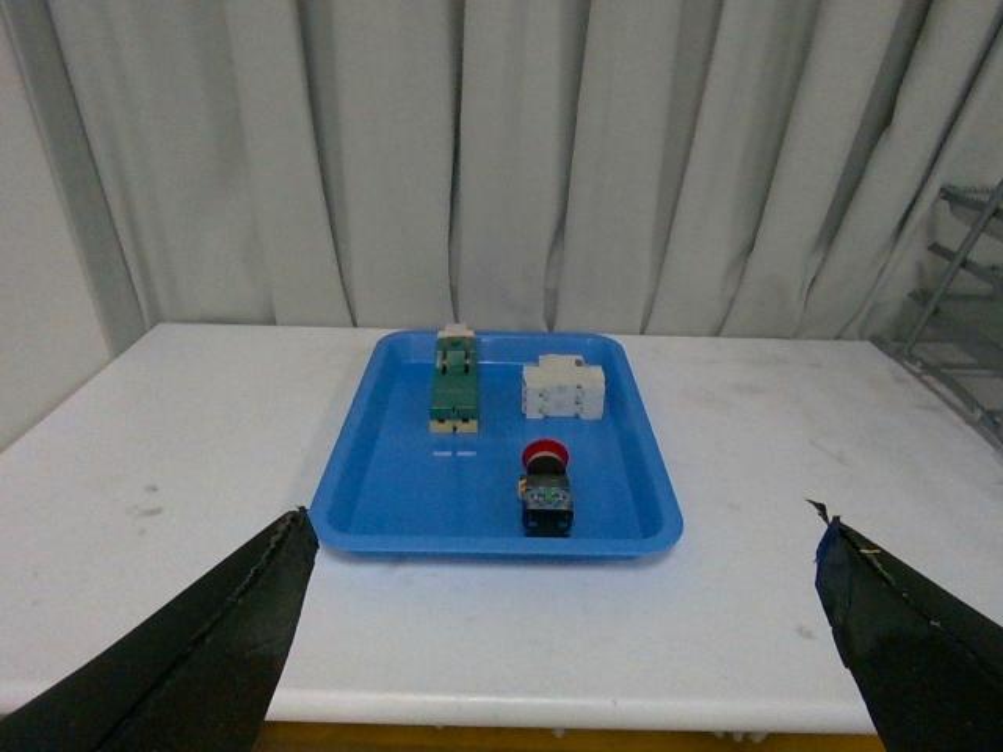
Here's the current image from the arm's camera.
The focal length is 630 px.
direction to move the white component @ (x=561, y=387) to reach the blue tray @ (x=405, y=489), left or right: left
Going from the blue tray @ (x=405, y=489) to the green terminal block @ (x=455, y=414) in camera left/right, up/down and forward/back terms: 3.6 cm to the right, 5.8 cm up and 5.5 cm forward.
